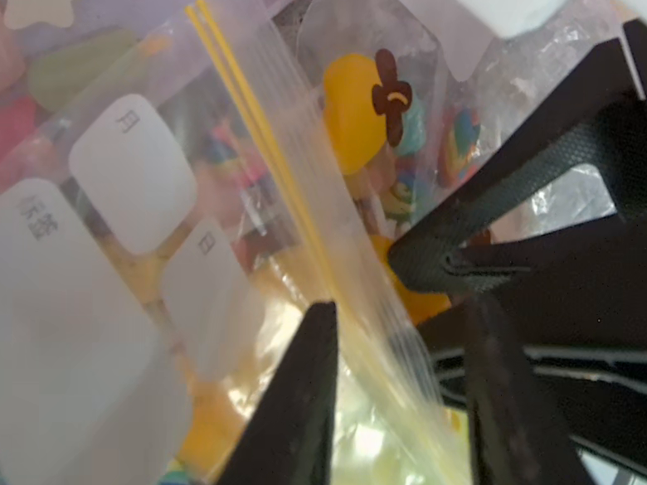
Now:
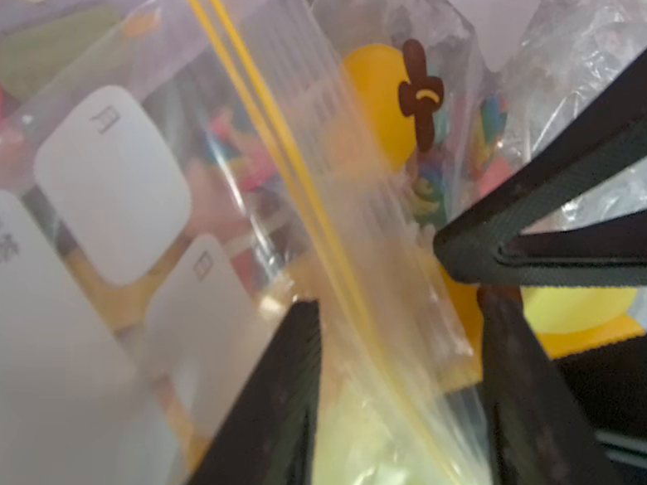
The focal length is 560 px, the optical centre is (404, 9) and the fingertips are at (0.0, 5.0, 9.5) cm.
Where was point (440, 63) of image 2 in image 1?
[410, 73]
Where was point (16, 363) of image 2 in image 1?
[57, 317]
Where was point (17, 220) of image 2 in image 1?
[56, 204]
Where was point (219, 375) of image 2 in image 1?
[221, 336]
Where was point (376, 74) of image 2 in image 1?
[353, 81]
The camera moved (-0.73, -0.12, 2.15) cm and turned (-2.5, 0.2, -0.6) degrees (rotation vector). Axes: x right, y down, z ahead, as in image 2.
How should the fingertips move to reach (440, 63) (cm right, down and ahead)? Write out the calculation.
In image 1: (410, 73)
Lens distortion: small
With the camera's turn undone = (410, 73) rotated by (2.5, -0.2, 0.6) degrees = (407, 48)
Parallax in x = 407 - 440 = -33 px
Pixels from centre = 407 - 404 = 3 px
Depth = (focal length × move right - pixels from centre × move ahead) / parallax = (560 × (-0.73) - 3 × 2.15) / (-33) = (-408.8 - 6.45) / (-33) = -415.25 / (-33) = 12.6 cm
Right of the camera = (x - centre x) × depth / focal length = (440 - 404) × 12.6 / 560 = 0.8 cm
Down from the camera = (y - centre y) × depth / focal length = (63 - 9) × 12.6 / 560 = 1.2 cm
From the fingertips = (right, down, depth) - fingertips = (0.8, 1.2, 12.6) - (0.0, 5.0, 9.5) = (0.8, -3.8, 3.1) cm
Would closing now pinch that exact spot? no
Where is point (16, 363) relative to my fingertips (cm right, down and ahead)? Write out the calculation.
In image 1: (57, 317)
Lens distortion: small
With the camera's turn undone = (57, 317) rotated by (2.5, -0.2, 0.6) degrees = (59, 283)
Parallax in y = 283 - 363 = -80 px
Pixels from centre = 283 - 9 = 274 px
Depth = (focal length × move down - pixels from centre × move ahead) / parallax = (560 × (-0.12) - 274 × 2.15) / (-80) = (-67.2 - 589.1) / (-80) = -656.3 / (-80) = 8.2 cm
Right of the camera ≈ -5.7 cm
Down from the camera ≈ 4.9 cm
From the fingertips = (right, down, depth) - fingertips = (-5.7, 4.9, 8.2) - (0.0, 5.0, 9.5) = (-5.7, -0.1, -1.3) cm
Would closing now pinch that exact spot? no
